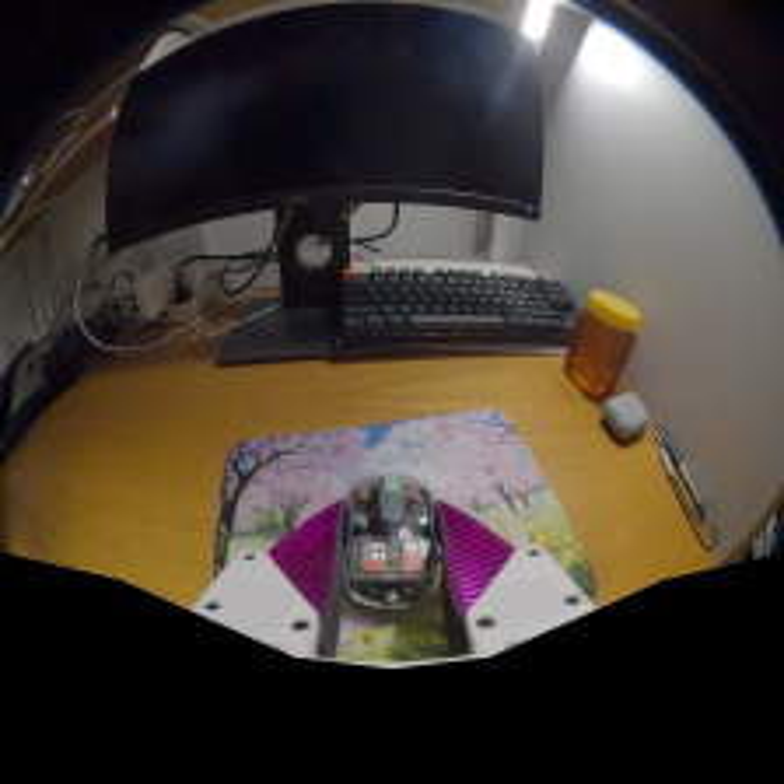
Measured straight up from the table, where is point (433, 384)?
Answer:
0.0cm
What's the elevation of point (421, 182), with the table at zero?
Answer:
20.2cm
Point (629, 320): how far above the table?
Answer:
11.1cm
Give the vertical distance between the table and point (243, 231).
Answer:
11.7cm
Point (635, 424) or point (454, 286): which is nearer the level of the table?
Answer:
point (635, 424)
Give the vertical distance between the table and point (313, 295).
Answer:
3.2cm
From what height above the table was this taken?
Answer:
20.8cm
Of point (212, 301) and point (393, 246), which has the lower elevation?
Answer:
point (212, 301)
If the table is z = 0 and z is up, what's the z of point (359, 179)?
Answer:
20.3cm
